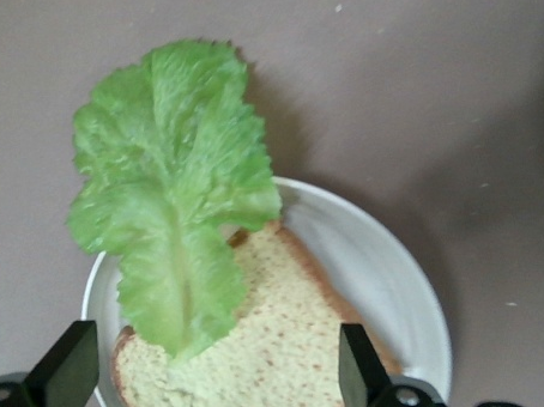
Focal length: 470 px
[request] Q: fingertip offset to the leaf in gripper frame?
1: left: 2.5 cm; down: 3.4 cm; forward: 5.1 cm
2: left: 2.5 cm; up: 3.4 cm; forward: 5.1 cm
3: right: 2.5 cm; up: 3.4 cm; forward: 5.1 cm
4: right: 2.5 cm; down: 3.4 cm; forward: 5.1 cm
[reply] 2
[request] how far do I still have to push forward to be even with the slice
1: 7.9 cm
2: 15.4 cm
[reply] 1
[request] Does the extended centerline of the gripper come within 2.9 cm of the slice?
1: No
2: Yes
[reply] 1
